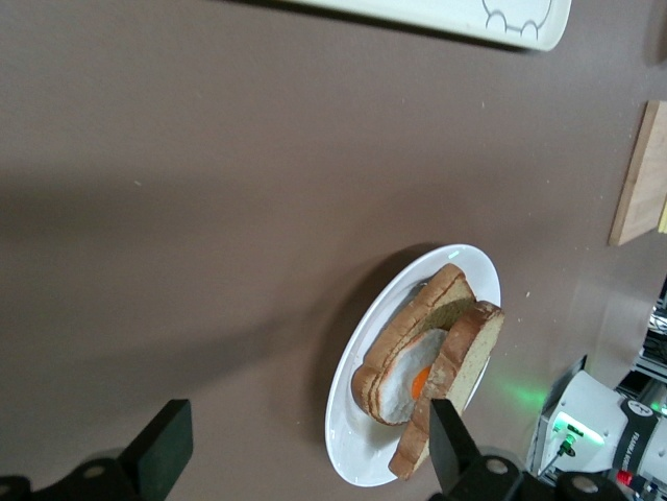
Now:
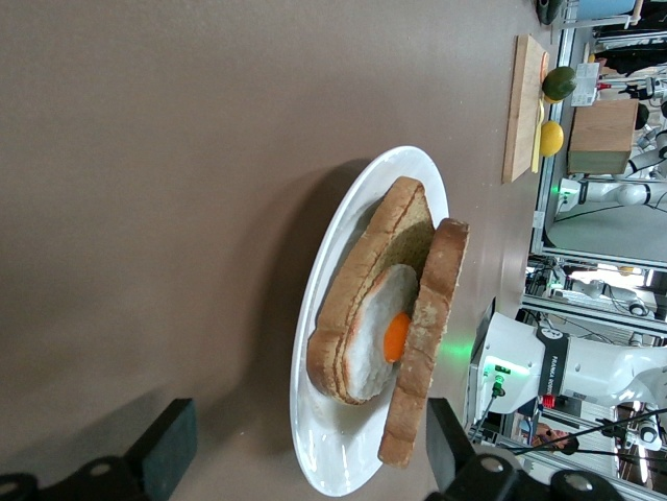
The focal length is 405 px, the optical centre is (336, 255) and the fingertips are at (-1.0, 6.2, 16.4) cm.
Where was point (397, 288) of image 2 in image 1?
[431, 347]
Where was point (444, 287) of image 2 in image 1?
[455, 359]
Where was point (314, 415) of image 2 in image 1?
[350, 423]
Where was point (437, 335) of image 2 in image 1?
[442, 392]
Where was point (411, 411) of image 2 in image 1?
[416, 441]
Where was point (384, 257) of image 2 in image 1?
[422, 323]
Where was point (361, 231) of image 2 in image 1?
[411, 298]
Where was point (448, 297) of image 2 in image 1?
[457, 367]
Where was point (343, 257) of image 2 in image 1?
[393, 316]
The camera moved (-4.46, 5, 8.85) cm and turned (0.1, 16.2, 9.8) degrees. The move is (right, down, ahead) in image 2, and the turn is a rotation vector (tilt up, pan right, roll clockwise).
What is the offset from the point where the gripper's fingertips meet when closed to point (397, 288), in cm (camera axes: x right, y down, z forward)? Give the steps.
In image 1: (431, 347)
Lens distortion: small
Without the rotation = (431, 347) rotated by (-0.1, -16.2, -9.8) degrees = (329, 338)
Disparity in x = 329 - 397 = -68 px
Pixels from centre = 329 - 336 = -7 px
Depth = (focal length * move right - pixels from centre * move ahead) / disparity = (405 * (-4.46) - (-7) * 8.85) / (-68) = (-1806.3 - (-61.95)) / (-68) = -1744.35 / (-68) = 25.7 cm
Right of the camera = (x - centre x) * depth / focal length = (397 - 336) * 25.7 / 405 = 3.9 cm
Down from the camera = (y - centre y) * depth / focal length = (288 - 255) * 25.7 / 405 = 2.1 cm
Offset = (right, down, depth) - fingertips = (3.9, 2.1, 25.7) - (-1.0, 6.2, 16.4) = (4.9, -4.1, 9.3) cm
Between the fingers? no
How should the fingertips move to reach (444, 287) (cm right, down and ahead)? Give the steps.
In image 1: (455, 359)
Lens distortion: small
Without the rotation = (455, 359) rotated by (-0.1, -16.2, -9.8) degrees = (353, 344)
Disparity in x = 353 - 444 = -91 px
Pixels from centre = 353 - 336 = 17 px
Depth = (focal length * move right - pixels from centre * move ahead) / disparity = (405 * (-4.46) - 17 * 8.85) / (-91) = (-1806.3 - 150.45) / (-91) = -1956.75 / (-91) = 21.5 cm
Right of the camera = (x - centre x) * depth / focal length = (444 - 336) * 21.5 / 405 = 5.7 cm
Down from the camera = (y - centre y) * depth / focal length = (287 - 255) * 21.5 / 405 = 1.7 cm
Offset = (right, down, depth) - fingertips = (5.7, 1.7, 21.5) - (-1.0, 6.2, 16.4) = (6.7, -4.5, 5.1) cm
Between the fingers? no
